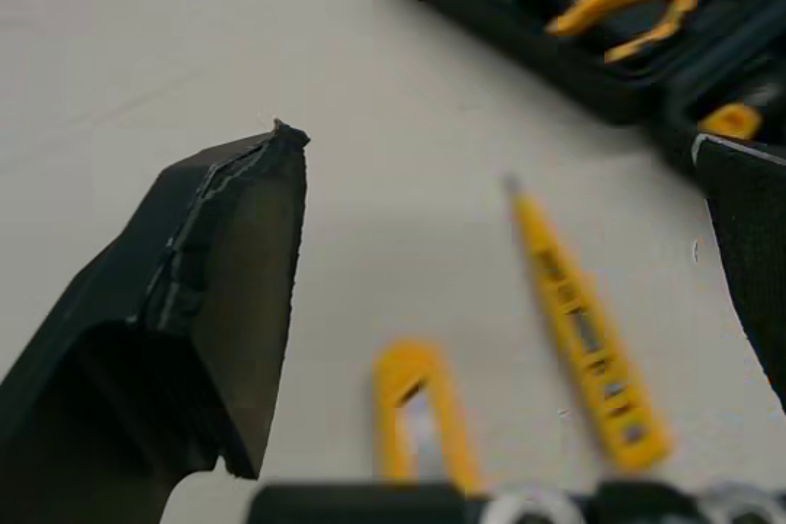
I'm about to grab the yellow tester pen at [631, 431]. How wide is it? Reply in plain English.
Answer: 2.0 cm, roughly.
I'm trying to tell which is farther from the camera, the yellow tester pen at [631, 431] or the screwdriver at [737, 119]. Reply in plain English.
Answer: the screwdriver
